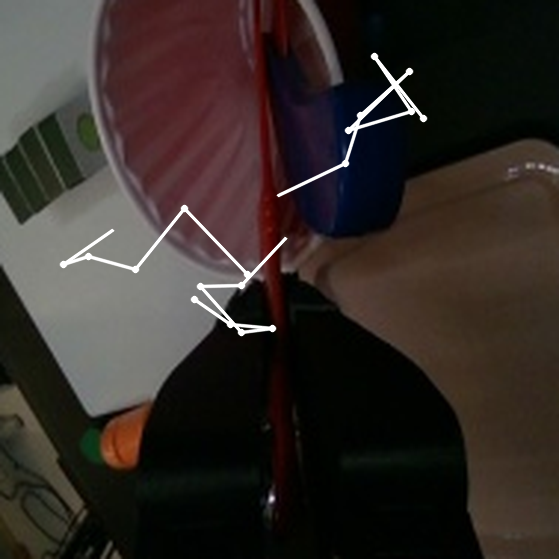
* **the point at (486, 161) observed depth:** 9.2 in
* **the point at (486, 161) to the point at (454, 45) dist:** 1.8 in
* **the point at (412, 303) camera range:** 11.2 in
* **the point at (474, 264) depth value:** 10.2 in
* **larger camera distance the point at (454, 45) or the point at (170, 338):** The point at (170, 338)
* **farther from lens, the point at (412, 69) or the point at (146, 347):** The point at (146, 347)
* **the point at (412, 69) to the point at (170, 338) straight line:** 9.6 in
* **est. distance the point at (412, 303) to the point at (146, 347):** 8.9 in
